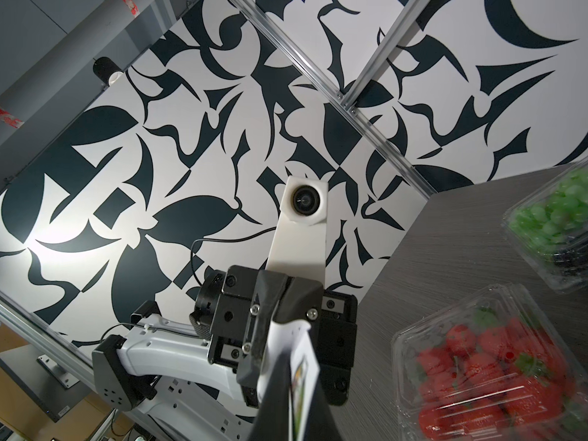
The point at (345,362) is how far from the camera? Tell me briefly. -> Somewhere near 15.7 centimeters.
What is the true 3D distance from the point at (345,362) to the point at (264,52)? Tell me briefly. -> Looks like 85.8 centimeters.
Depth reading at the point at (264,52)? Tell me briefly. -> Somewhere near 78.0 centimeters.
Let me know the depth of the point at (337,329). Tell me briefly. -> Maybe 16.1 centimeters.
From where the camera sits, does the point at (520,402) lie nearer than the point at (157,154)? Yes or no? -> yes
